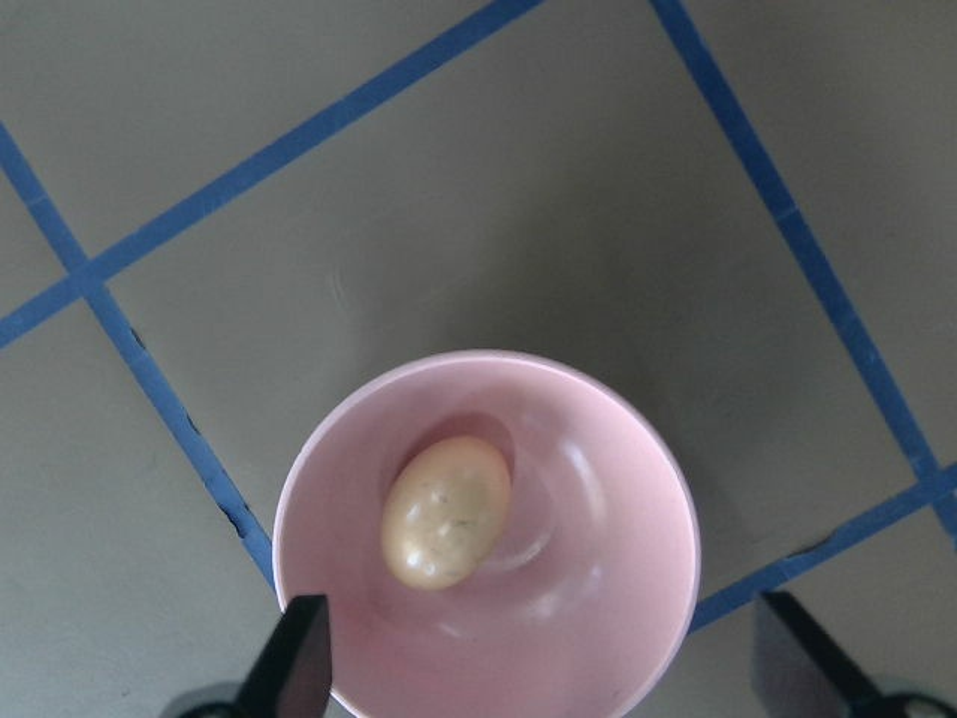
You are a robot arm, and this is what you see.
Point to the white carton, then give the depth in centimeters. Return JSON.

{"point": null, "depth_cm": null}

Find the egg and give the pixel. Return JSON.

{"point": [444, 512]}

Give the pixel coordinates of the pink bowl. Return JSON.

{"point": [613, 448]}

